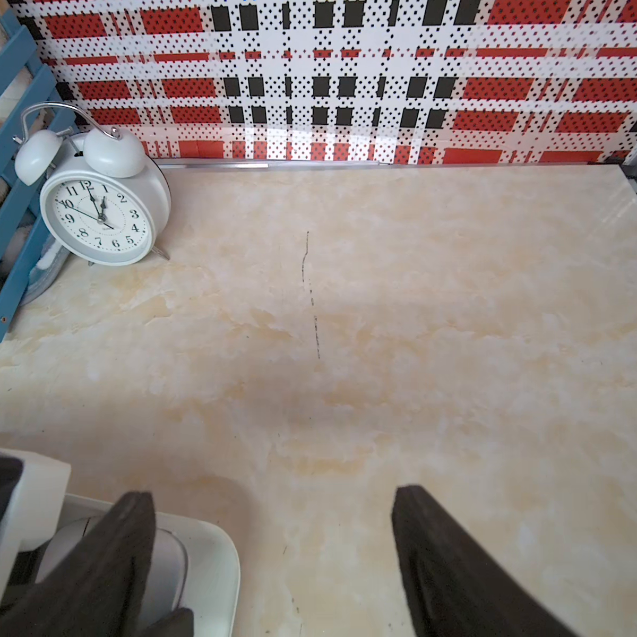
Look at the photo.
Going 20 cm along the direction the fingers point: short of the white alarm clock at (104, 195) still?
Yes.

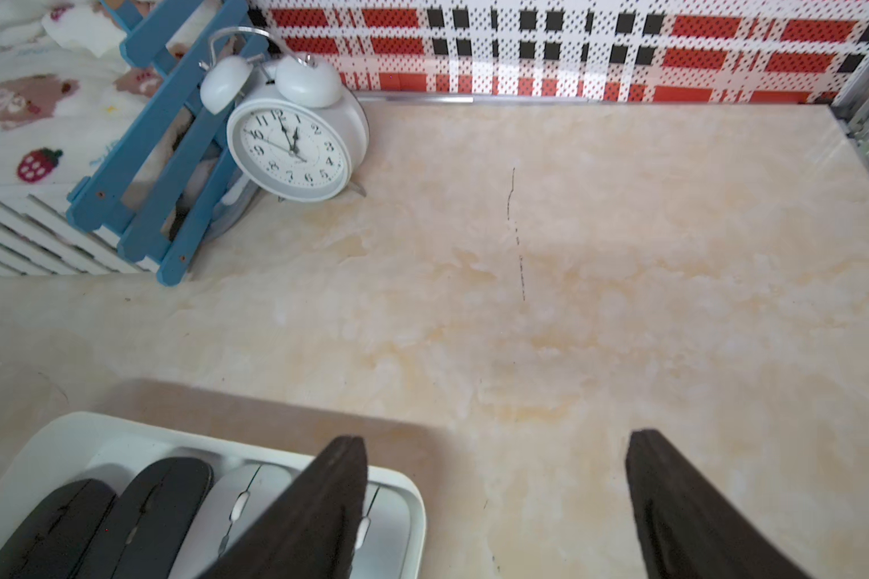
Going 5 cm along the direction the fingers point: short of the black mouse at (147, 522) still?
Yes.

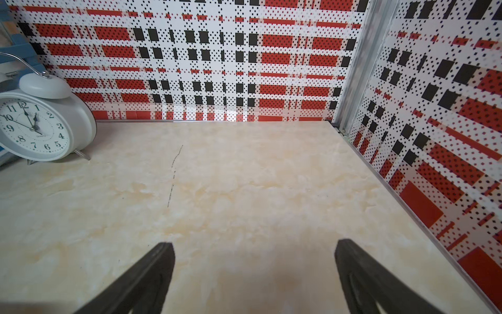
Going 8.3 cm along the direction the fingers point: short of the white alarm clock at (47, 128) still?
Yes.

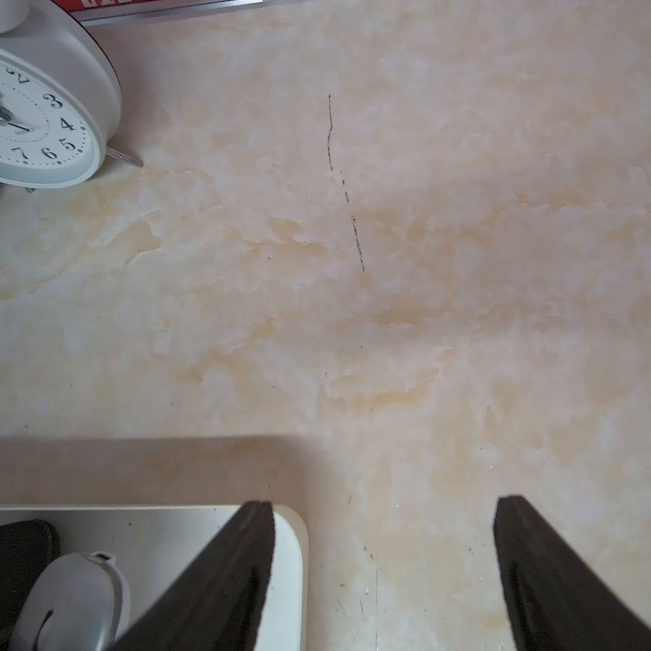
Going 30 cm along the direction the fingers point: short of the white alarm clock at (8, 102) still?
No.

